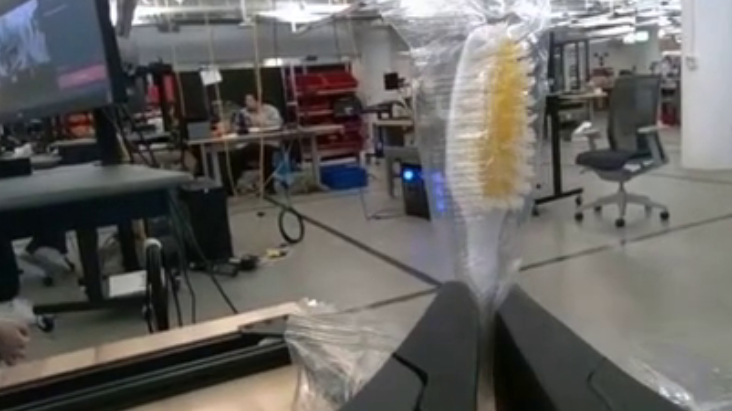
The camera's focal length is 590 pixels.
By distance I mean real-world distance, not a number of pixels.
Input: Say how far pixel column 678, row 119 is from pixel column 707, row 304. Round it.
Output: ~353 centimeters
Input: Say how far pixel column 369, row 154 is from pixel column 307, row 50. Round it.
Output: ~119 centimeters
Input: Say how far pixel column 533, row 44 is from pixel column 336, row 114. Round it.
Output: ~578 centimeters
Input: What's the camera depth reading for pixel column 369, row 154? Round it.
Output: 606 centimeters, roughly.
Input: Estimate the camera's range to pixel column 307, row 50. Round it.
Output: It's about 559 centimeters away.
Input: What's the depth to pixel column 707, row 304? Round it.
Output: Estimated at 264 centimeters.
